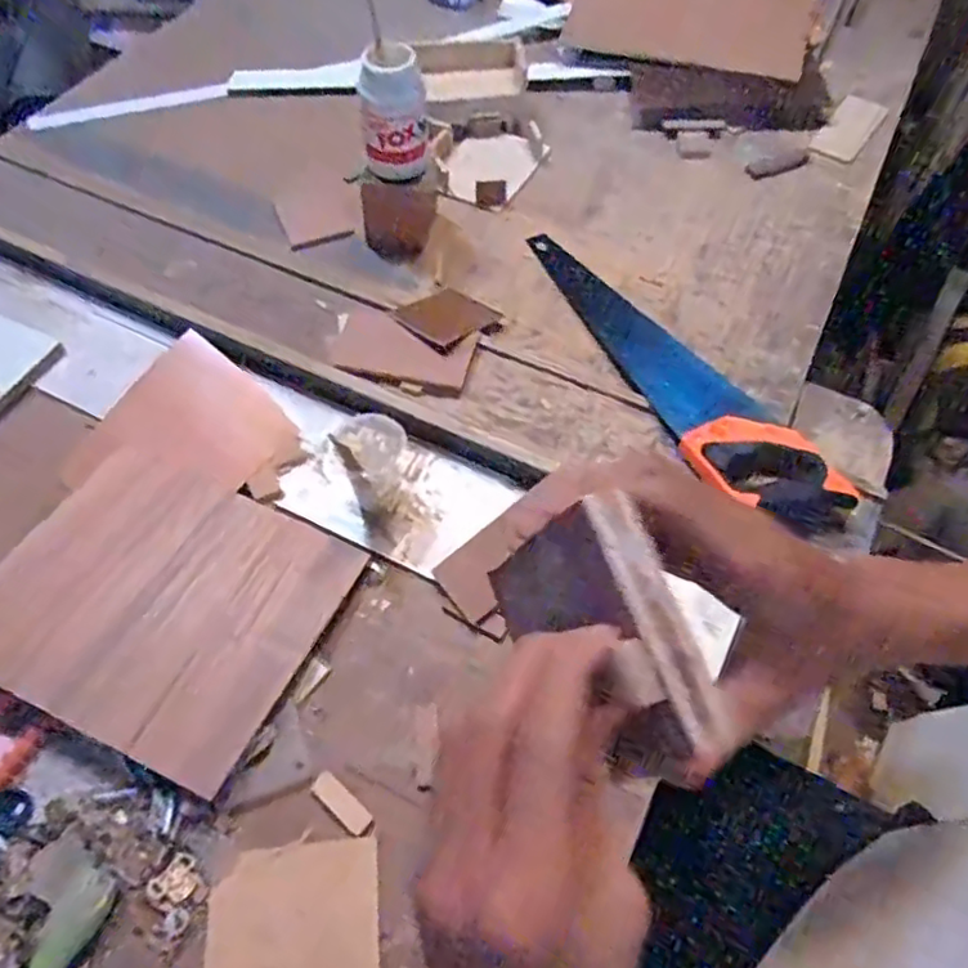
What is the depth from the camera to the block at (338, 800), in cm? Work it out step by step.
Edges: (316, 777), (368, 831)
Physical size across the view: about 6.1 cm
Apparent size = sqrt((368 - 316)^2 + (831 - 777)^2) = 75 px
Focal length: about 730 px
Depth = focal length * physical size / apparent size = 730 * 6.1 / 75 = 59.4 cm
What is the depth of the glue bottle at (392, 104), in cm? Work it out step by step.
Edges: (386, 42), (401, 182)
Physical size across the view: about 17.0 cm
Apparent size = sqrt((401 - 386)^2 + (182 - 42)^2) = 141 px
Depth = focal length * physical size / apparent size = 730 * 17.0 / 141 = 88.0 cm
